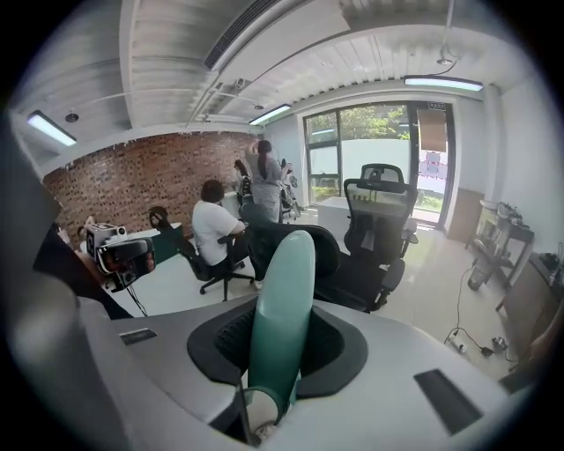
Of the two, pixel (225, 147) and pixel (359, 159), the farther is pixel (225, 147).
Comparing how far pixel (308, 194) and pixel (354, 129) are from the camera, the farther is pixel (308, 194).
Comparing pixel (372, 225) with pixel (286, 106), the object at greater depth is pixel (286, 106).
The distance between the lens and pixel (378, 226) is 3.6 feet.
